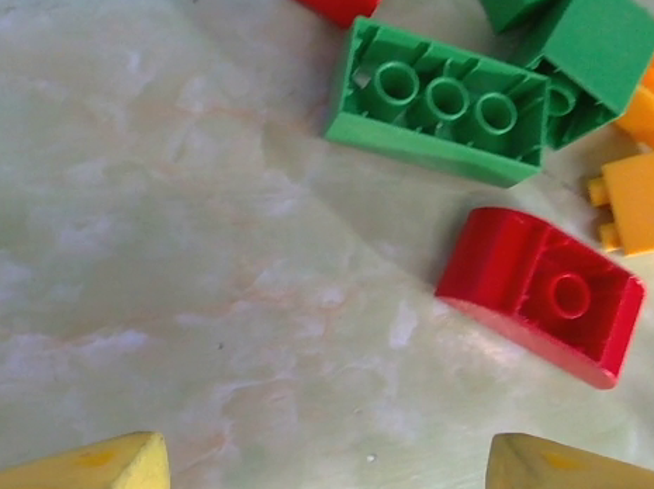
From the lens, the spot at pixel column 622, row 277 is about 164 mm away.
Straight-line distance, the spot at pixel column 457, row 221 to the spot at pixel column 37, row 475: 140 mm.
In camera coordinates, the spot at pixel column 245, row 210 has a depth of 163 mm.
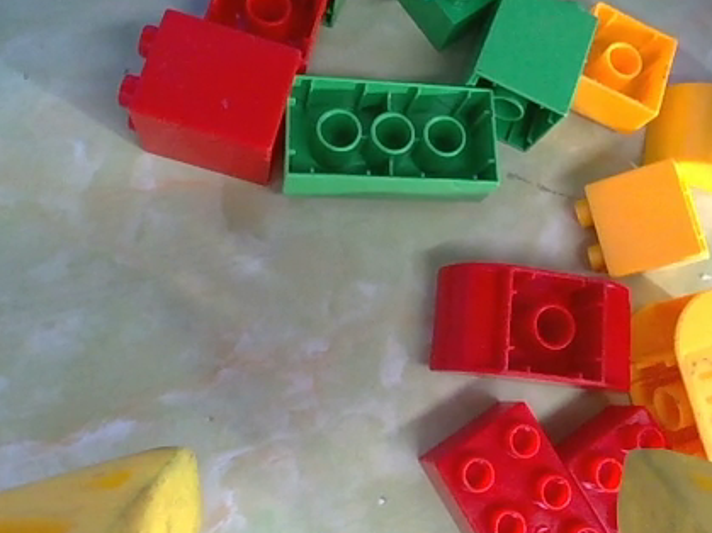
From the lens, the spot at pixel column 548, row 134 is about 228 mm away.
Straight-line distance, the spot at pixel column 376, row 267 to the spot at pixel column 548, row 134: 79 mm.
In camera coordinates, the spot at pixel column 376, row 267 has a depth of 209 mm.
